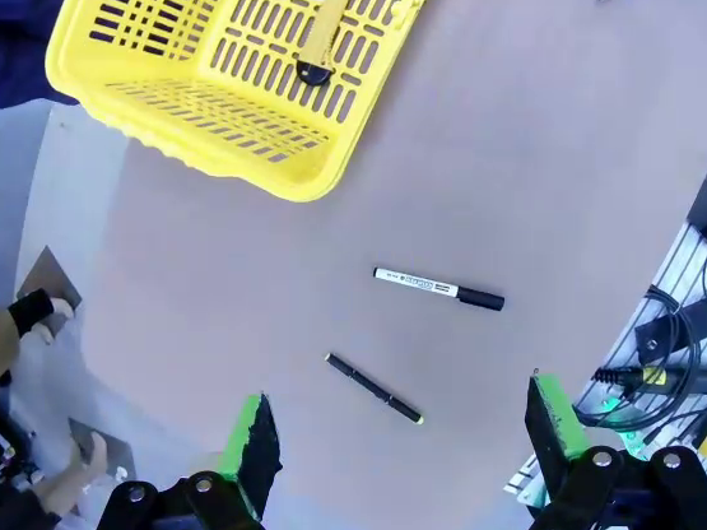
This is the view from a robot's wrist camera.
is the knife at pixel (325, 22) more distant from the lens than the surface at (143, 322)
Return JSON. -> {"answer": false}
How far is the surface at (348, 61) from where the picture was taken in millimetres? No need to be exact. Return JSON. -> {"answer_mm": 422}
camera to the surface at (613, 260) distance pls
(in millimetres) No need to be exact. Return JSON. -> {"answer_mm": 430}
Are the camera and the surface at (431, 191) separated by more than 200 mm? Return JSON. -> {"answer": true}
distance camera the surface at (610, 156)
(in millimetres) No need to be exact. Return JSON. -> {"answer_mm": 404}
Is the surface at (413, 460) more remote from the camera than the surface at (641, 157)? Return JSON. -> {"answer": true}
